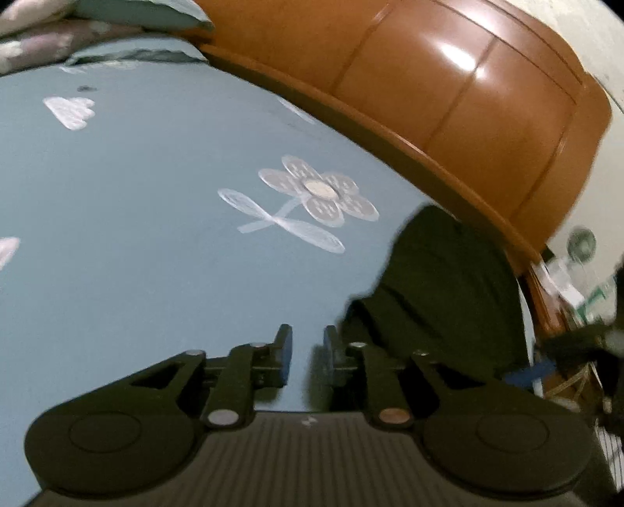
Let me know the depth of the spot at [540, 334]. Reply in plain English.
I'd say 42.3 centimeters.
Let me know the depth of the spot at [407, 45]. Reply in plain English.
I'd say 49.0 centimeters.
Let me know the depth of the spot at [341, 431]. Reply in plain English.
I'd say 5.3 centimeters.
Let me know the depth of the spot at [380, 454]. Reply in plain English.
I'd say 4.6 centimeters.
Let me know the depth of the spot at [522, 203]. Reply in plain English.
I'd say 50.5 centimeters.
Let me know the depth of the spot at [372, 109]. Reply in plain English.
I'd say 57.4 centimeters.
